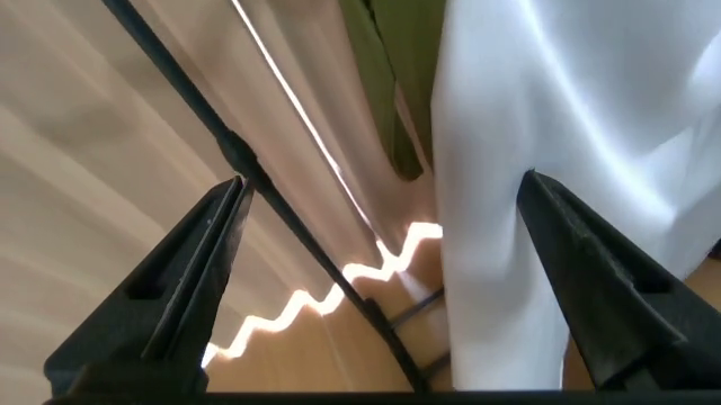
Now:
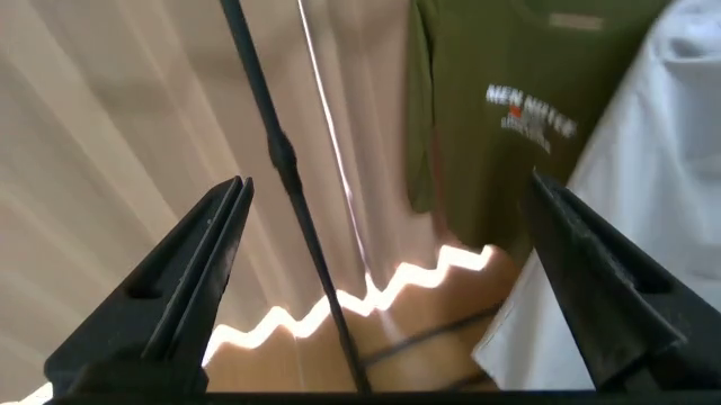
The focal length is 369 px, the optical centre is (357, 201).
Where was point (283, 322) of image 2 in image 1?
[307, 302]
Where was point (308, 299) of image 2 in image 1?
[323, 280]
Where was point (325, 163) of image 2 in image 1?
[302, 145]
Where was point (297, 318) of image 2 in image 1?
[319, 298]
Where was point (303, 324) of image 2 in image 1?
[326, 302]
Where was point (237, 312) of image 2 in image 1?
[258, 302]
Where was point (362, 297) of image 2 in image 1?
[379, 266]
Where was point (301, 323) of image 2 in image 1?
[324, 302]
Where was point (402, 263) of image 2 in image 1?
[412, 223]
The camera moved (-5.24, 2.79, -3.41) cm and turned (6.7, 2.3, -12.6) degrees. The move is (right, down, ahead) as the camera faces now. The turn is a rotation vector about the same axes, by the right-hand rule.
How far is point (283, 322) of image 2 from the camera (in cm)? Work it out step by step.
Same point in image 1: (307, 302)
Lens distortion: small
Without the rotation = (307, 302) rotated by (-6.7, -2.3, 12.6) degrees = (263, 335)
Disparity in x = 263 - 283 = -20 px
Pixels from centre = 263 - 357 = -94 px
Depth = (focal length × move right - pixels from centre × move ahead) / disparity = (369 × (-5.24) - (-94) × (-3.41)) / (-20) = (-1933.56 - 320.54) / (-20) = -2254.1 / (-20) = 112.7 cm
